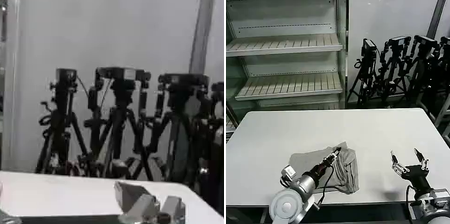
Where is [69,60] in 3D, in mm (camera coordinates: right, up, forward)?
(-244, 289, 1621)

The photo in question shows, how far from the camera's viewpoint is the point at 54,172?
1.124m

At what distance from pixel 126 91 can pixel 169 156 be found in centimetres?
34.1

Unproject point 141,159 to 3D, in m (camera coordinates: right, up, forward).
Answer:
(0.135, -0.224, 1.401)

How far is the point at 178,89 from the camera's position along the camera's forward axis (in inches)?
53.41

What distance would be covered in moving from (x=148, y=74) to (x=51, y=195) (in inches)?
37.59

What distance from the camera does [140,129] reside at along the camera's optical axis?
1391 mm

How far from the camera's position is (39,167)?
1.389m

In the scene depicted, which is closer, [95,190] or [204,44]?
[95,190]

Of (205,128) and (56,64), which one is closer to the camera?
(205,128)

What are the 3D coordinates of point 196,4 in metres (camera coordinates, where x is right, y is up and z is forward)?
(0.474, 0.627, 1.835)

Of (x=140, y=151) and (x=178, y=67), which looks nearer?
(x=140, y=151)

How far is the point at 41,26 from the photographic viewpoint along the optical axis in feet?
5.096

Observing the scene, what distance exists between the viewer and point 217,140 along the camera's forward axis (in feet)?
4.796

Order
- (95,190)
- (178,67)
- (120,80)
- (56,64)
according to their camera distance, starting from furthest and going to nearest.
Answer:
(178,67)
(56,64)
(120,80)
(95,190)

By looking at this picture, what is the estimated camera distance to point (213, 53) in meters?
1.899

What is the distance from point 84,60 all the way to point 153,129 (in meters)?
0.551

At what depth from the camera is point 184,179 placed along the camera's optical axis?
4.289ft

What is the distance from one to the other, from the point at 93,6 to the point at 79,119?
0.634 metres

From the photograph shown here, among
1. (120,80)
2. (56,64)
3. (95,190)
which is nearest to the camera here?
(95,190)

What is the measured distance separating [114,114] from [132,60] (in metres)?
0.564

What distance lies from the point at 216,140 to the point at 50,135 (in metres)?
0.800

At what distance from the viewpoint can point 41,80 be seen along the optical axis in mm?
1571
